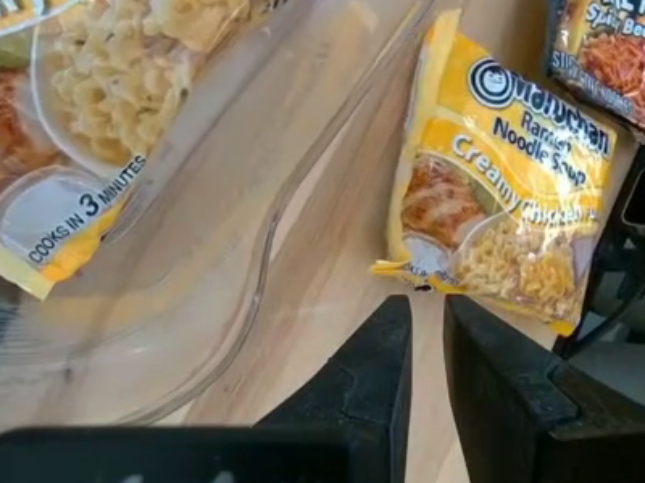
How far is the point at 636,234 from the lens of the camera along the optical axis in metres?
0.29

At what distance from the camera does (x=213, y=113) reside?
0.19 meters

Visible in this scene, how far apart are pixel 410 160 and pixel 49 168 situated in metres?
0.13

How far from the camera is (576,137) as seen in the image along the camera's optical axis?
9.49 inches

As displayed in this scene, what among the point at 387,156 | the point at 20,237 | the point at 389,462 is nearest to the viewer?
the point at 389,462

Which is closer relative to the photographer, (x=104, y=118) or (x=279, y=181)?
(x=104, y=118)

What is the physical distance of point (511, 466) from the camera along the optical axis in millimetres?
65

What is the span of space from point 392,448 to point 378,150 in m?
0.18

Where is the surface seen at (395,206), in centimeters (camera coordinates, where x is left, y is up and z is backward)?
(-3.1, 1.4, -21.4)

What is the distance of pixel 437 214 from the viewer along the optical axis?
0.689 ft

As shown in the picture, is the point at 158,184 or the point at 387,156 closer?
the point at 158,184

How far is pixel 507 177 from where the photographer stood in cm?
21.9

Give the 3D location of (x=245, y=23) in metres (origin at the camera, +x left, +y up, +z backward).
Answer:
(0.023, 0.066, -0.159)

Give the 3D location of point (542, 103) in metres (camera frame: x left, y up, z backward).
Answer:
(-0.101, 0.063, -0.229)

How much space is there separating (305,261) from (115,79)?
10.1 centimetres

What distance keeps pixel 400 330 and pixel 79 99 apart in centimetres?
10.9

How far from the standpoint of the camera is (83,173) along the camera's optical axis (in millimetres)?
146

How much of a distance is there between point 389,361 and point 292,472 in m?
0.04

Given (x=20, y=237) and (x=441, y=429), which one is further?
(x=441, y=429)

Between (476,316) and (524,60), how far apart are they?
21.7cm

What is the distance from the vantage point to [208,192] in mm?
197

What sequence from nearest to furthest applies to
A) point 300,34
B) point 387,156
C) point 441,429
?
point 300,34
point 387,156
point 441,429

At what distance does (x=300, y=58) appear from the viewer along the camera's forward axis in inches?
8.12
